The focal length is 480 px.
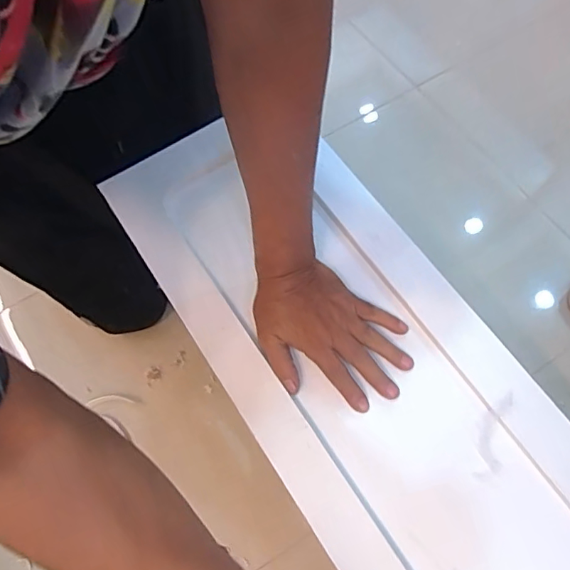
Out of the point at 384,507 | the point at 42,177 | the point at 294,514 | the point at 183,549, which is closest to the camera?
the point at 183,549

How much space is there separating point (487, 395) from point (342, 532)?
0.182 metres

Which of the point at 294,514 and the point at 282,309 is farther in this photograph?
the point at 294,514

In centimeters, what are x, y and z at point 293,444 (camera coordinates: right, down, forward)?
(0.9, 14.9, 42.3)

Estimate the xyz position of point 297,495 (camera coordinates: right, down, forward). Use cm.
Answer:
(1.1, 18.9, 39.9)

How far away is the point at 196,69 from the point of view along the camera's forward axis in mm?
616

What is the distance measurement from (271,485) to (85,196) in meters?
0.446

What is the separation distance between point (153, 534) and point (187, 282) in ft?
0.929

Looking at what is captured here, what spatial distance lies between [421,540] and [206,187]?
0.440m

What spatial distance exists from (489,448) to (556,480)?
63 millimetres

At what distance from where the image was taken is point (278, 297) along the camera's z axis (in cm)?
46.9

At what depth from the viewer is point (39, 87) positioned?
370 mm

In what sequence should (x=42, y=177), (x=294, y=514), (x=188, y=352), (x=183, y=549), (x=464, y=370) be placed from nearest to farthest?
1. (x=183, y=549)
2. (x=464, y=370)
3. (x=42, y=177)
4. (x=294, y=514)
5. (x=188, y=352)

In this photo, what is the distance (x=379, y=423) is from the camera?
431 mm

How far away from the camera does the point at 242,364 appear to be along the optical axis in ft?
1.540

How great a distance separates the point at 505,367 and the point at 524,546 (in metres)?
0.159

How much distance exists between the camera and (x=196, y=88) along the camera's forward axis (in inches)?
24.37

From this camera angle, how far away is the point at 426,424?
423 millimetres

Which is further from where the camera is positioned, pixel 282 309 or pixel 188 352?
pixel 188 352

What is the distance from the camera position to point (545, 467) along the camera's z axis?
375mm

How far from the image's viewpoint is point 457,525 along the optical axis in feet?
1.223

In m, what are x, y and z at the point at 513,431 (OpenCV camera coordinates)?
(0.209, 0.134, 0.394)

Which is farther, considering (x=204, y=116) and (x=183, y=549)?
(x=204, y=116)
